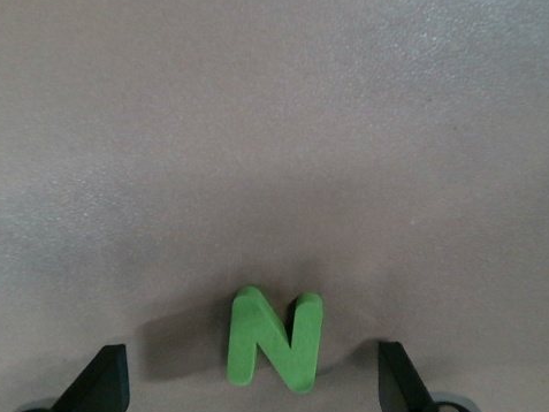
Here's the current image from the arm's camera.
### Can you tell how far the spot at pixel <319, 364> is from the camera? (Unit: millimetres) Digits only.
158

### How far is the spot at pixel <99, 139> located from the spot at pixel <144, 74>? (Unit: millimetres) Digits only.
27

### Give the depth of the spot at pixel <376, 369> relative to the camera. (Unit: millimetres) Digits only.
156

